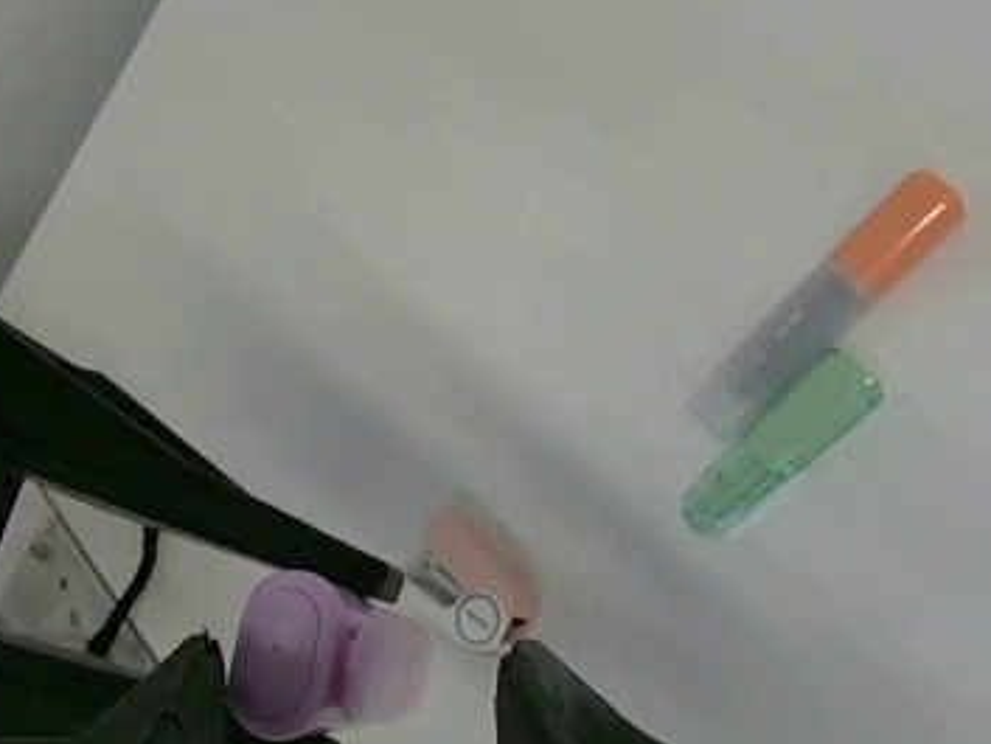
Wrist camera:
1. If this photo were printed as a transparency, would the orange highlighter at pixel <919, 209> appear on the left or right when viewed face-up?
right
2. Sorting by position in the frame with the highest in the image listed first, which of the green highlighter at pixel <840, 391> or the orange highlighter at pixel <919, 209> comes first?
the orange highlighter
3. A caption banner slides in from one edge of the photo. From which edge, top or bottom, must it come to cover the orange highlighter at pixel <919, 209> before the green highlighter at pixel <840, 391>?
top
